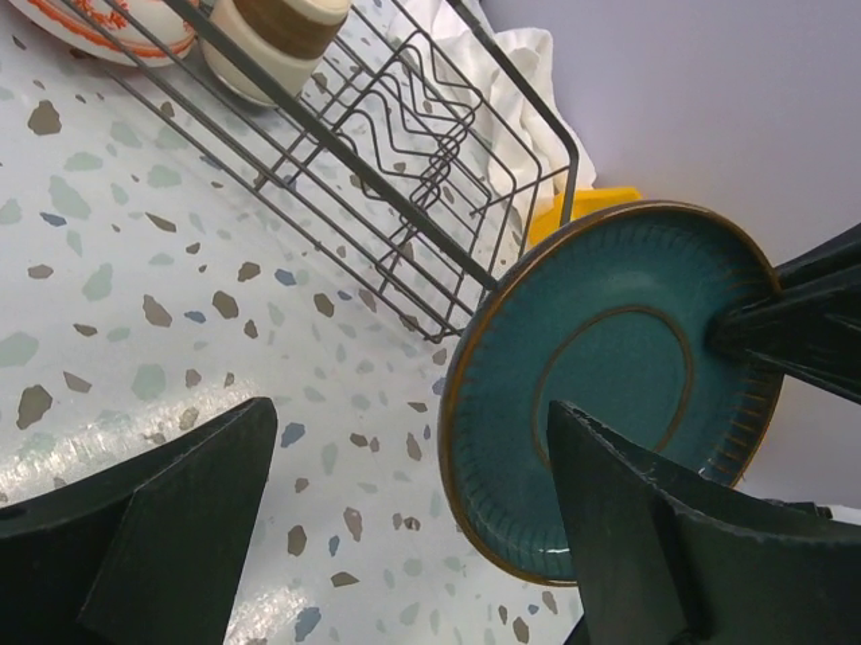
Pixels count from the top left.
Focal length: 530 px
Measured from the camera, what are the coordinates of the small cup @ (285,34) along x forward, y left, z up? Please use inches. (12.7, 3.7, 7.2)
